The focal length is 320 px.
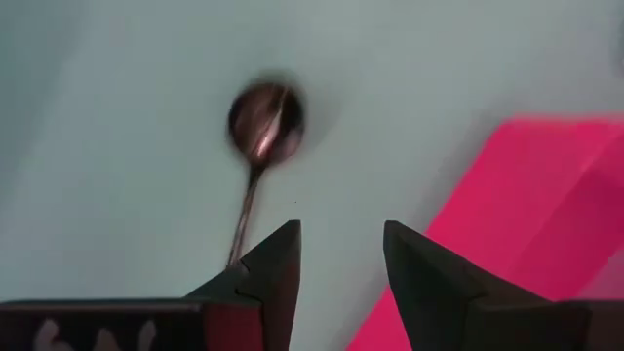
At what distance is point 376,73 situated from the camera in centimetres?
16.8

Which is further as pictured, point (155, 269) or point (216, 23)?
point (155, 269)

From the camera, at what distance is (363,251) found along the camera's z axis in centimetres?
20.9

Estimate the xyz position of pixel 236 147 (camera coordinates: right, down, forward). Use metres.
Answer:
(-0.040, -0.016, 0.161)

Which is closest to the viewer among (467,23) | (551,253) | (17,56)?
(17,56)

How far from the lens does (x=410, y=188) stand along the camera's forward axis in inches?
7.80

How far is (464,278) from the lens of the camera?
0.066 meters

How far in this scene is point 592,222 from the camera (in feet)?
0.750

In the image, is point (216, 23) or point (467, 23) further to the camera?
point (467, 23)

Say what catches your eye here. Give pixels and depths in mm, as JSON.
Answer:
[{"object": "black-handled spoon", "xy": [263, 119], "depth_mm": 154}, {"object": "pink tray", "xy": [527, 195], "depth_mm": 157}]

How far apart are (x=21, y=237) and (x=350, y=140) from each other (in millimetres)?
182

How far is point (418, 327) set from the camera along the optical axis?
0.079m

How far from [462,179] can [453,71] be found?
0.069 m

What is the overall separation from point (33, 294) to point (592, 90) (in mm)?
354

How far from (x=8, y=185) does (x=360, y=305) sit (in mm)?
217

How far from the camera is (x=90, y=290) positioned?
0.598 feet

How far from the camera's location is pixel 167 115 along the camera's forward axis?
0.512ft

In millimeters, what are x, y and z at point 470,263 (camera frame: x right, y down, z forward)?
(36, 20, 73)
